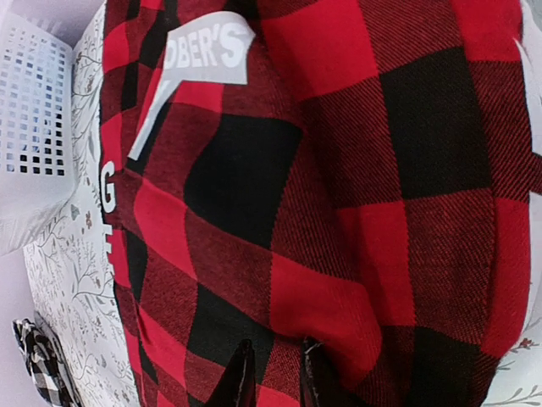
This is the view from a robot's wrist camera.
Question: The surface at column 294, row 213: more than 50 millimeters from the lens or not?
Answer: Yep.

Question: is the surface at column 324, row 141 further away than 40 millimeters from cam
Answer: Yep.

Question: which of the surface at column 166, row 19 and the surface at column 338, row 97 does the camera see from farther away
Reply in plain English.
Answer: The surface at column 166, row 19 is the more distant one.

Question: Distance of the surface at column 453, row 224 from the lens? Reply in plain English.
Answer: Depth: 72 millimeters.

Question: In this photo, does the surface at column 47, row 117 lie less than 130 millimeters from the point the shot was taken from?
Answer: Nope.

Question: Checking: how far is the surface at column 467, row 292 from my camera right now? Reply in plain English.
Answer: Close to 70 millimeters.

